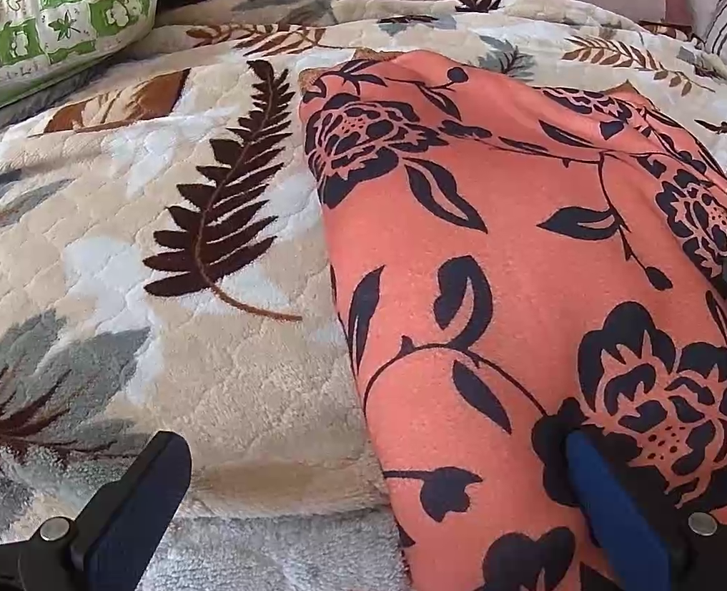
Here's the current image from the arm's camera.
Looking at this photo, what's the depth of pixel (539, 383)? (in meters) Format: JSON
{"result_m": 0.10}
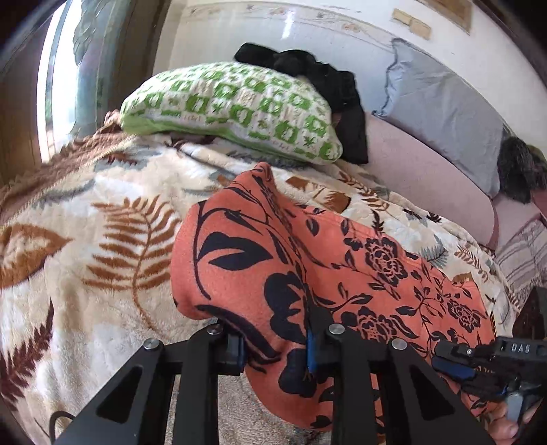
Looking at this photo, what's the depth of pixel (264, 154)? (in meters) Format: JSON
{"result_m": 0.43}
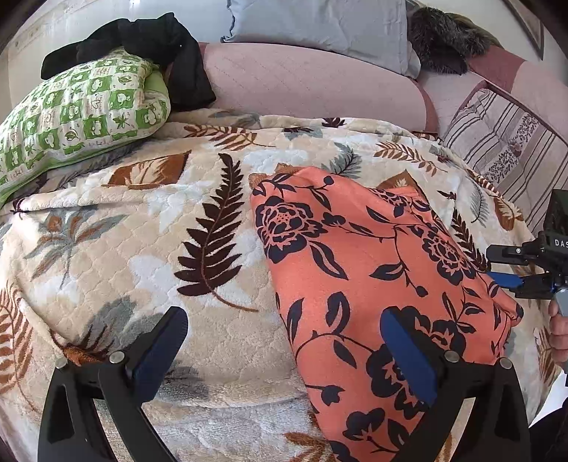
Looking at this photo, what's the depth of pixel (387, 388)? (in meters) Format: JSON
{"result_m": 0.10}
